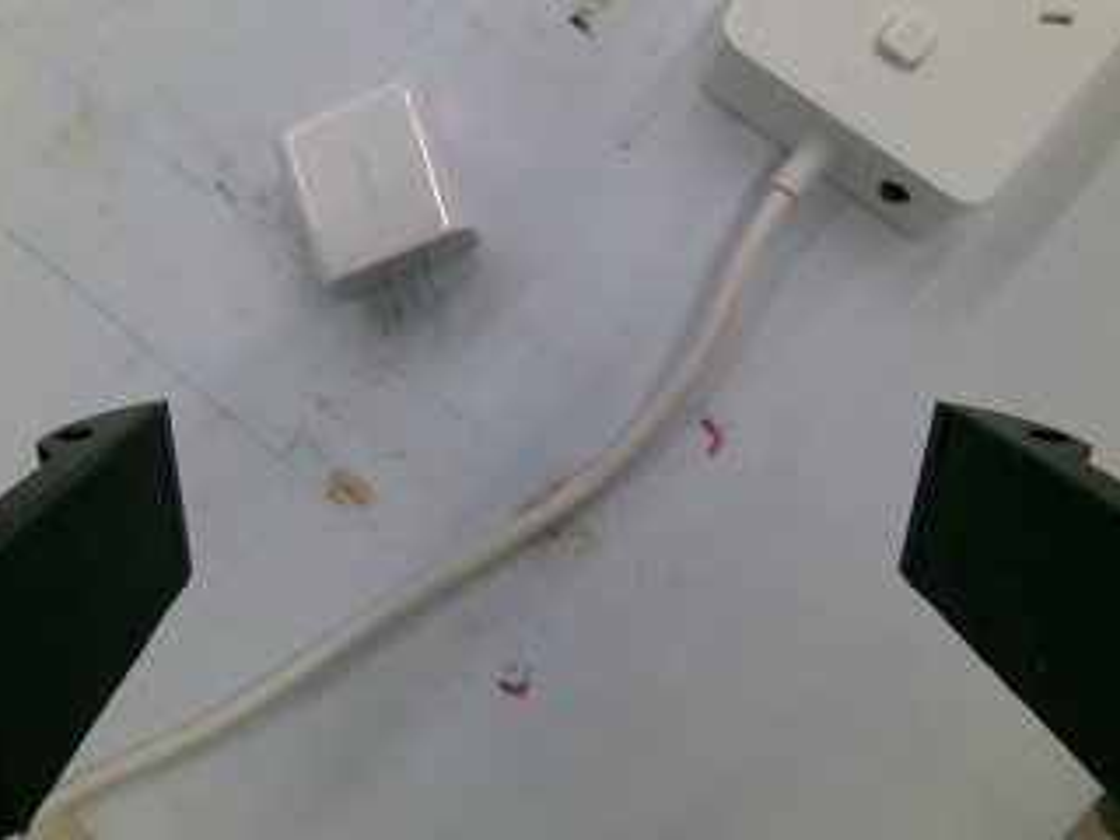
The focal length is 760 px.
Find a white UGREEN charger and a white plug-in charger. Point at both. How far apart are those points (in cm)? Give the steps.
White UGREEN charger: pixel (932, 82), depth ≈ 19.9 cm
White plug-in charger: pixel (386, 222), depth ≈ 21.6 cm
Difference in the image plane ≈ 15.0 cm
Depth difference = 21.6 - 19.9 = 1.7 cm
Distance = √(difference in the image plane² + depth difference²) = √(15.0² + 1.7²) = 15.1 cm
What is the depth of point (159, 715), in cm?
24.6
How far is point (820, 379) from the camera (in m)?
0.226
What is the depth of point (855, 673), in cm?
22.2
